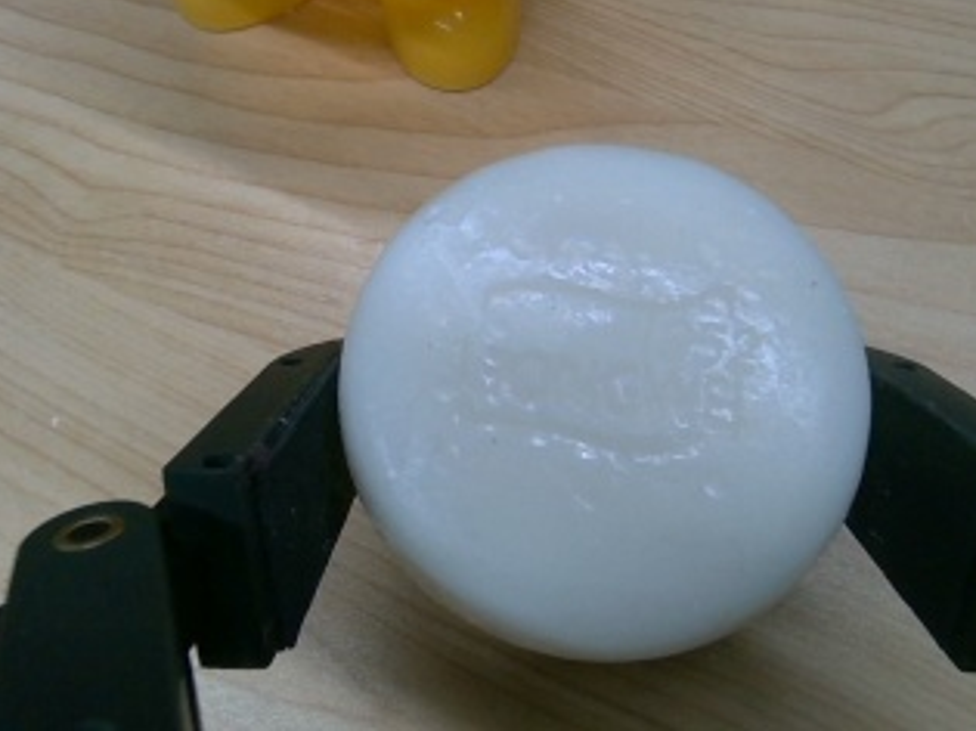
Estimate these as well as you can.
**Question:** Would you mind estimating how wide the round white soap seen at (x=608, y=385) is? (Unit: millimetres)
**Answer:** 59

